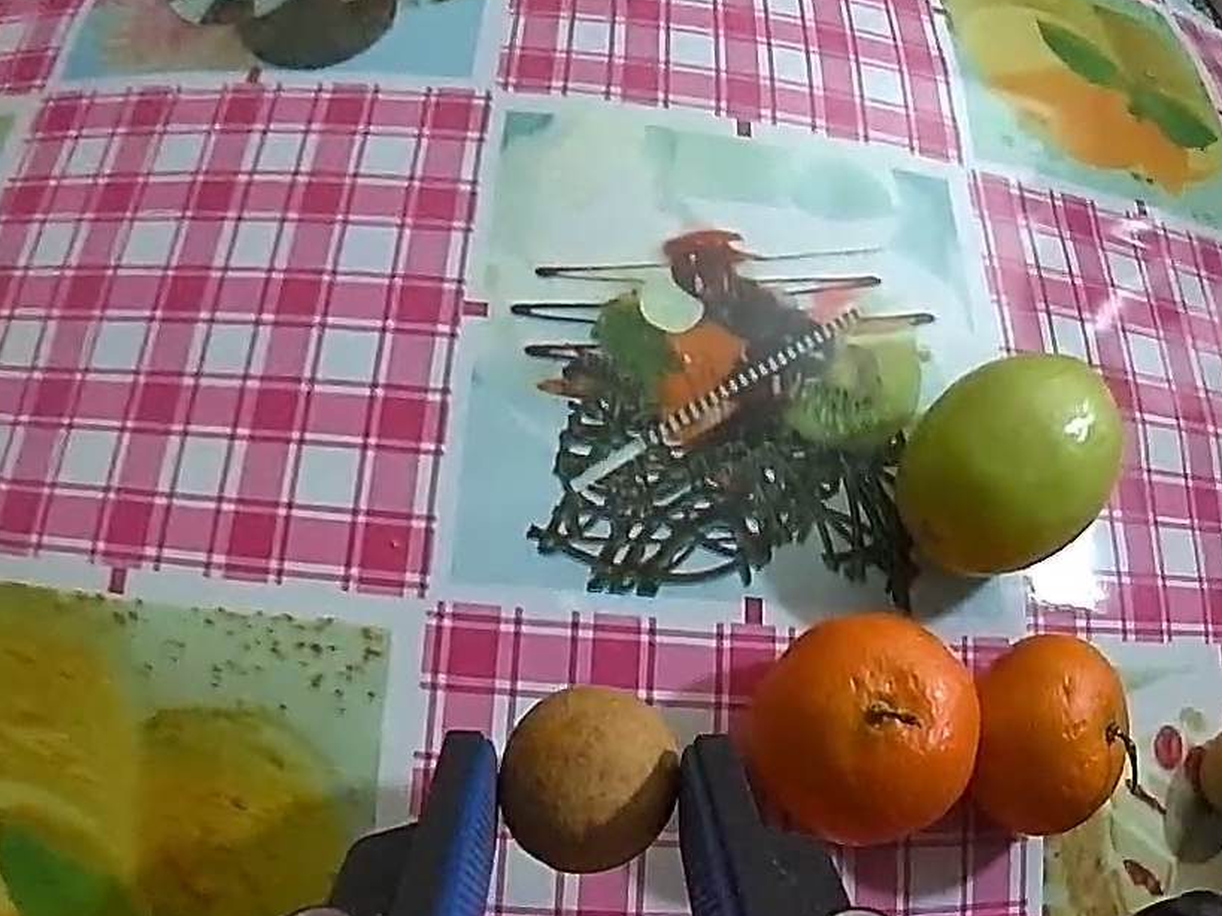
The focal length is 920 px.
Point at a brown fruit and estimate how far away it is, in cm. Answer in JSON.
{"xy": [593, 776], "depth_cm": 12.1}
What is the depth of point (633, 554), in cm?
17.6
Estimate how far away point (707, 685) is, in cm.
17.0
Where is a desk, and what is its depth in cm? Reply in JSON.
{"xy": [205, 300], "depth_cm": 18.4}
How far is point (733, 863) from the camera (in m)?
0.09
